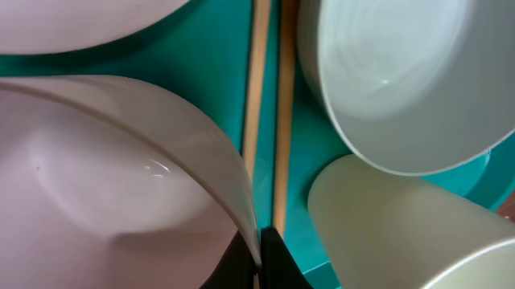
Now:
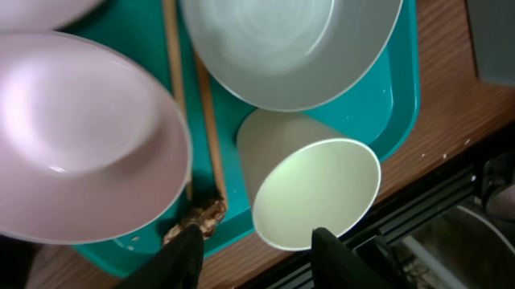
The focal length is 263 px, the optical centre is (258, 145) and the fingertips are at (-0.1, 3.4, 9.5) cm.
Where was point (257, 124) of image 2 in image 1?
[345, 180]
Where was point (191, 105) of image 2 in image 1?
[262, 152]
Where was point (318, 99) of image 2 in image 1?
[443, 162]
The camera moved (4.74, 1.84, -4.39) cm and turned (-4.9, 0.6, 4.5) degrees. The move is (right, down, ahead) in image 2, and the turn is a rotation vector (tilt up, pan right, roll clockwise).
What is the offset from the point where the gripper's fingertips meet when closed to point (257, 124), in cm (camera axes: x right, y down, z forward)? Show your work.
In image 1: (345, 180)
Lens distortion: small
With the camera's turn undone = (345, 180) rotated by (4.9, -0.6, -4.5) degrees = (343, 151)
Shift in x = 343 - 257 = 86 px
Pixels from centre = 343 - 258 = 85 px
Depth = (focal length * move right - pixels from centre * move ahead) / shift = (263 * 4.74 - 85 * (-4.39)) / 86 = (1246.62 - (-373.15)) / 86 = 1619.77 / 86 = 18.8 cm
Right of the camera = (x - centre x) * depth / focal length = (257 - 258) * 18.8 / 263 = -0.1 cm
Down from the camera = (y - centre y) * depth / focal length = (124 - 145) * 18.8 / 263 = -1.5 cm
From the fingertips = (right, down, depth) - fingertips = (-0.1, -1.5, 18.8) - (-0.1, 3.4, 9.5) = (0.0, -4.9, 9.3) cm
Is that point where the fingertips would close? no
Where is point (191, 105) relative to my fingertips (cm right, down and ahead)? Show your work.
In image 1: (262, 152)
Lens distortion: small
With the camera's turn undone = (262, 152) rotated by (4.9, -0.6, -4.5) degrees = (259, 129)
Shift in x = 259 - 191 = 68 px
Pixels from centre = 259 - 258 = 1 px
Depth = (focal length * move right - pixels from centre * move ahead) / shift = (263 * 4.74 - 1 * (-4.39)) / 68 = (1246.62 - (-4.39)) / 68 = 1251.01 / 68 = 18.4 cm
Right of the camera = (x - centre x) * depth / focal length = (191 - 258) * 18.4 / 263 = -4.7 cm
Down from the camera = (y - centre y) * depth / focal length = (105 - 145) * 18.4 / 263 = -2.8 cm
From the fingertips = (right, down, depth) - fingertips = (-4.7, -2.8, 18.4) - (-0.1, 3.4, 9.5) = (-4.6, -6.2, 8.9) cm
Is that point where the fingertips would close? no
